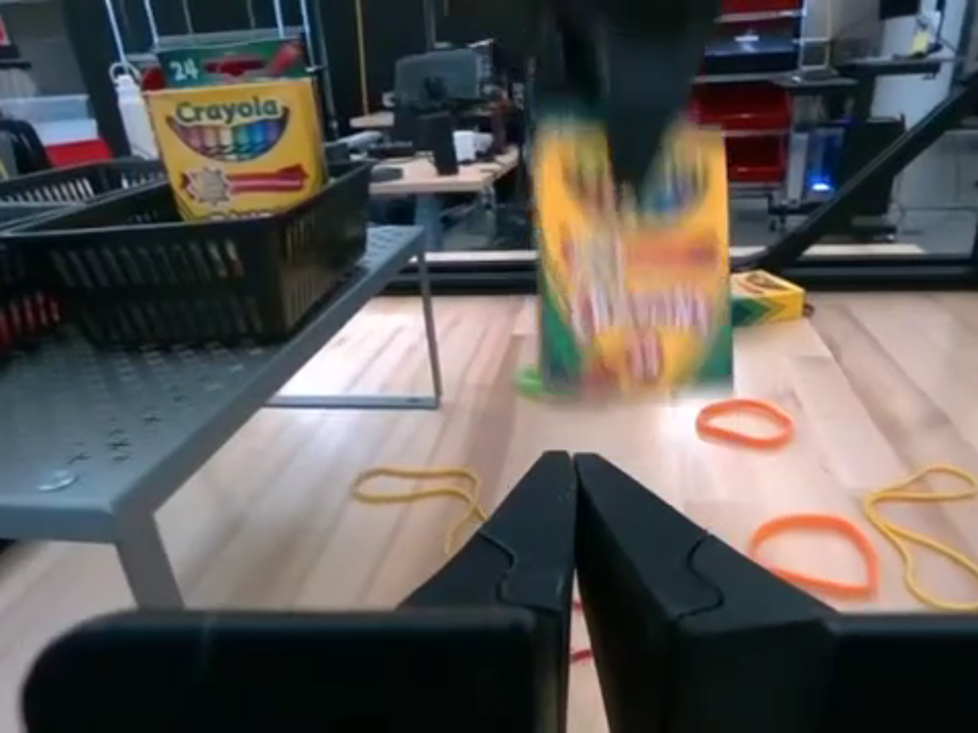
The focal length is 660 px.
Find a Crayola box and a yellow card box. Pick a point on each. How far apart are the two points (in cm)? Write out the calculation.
Crayola box: at (634, 255), depth ≈ 24.1 cm
Yellow card box: at (239, 139), depth ≈ 31.7 cm
Gap across the image ≈ 19.0 cm
Depth gap = 31.7 - 24.1 = 7.6 cm
Straight-line distance = √(gap across the image² + depth gap²) = √(19.0² + 7.6²) = 20.5 cm
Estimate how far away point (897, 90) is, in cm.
343.0
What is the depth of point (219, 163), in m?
0.322
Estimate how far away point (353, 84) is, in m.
4.352
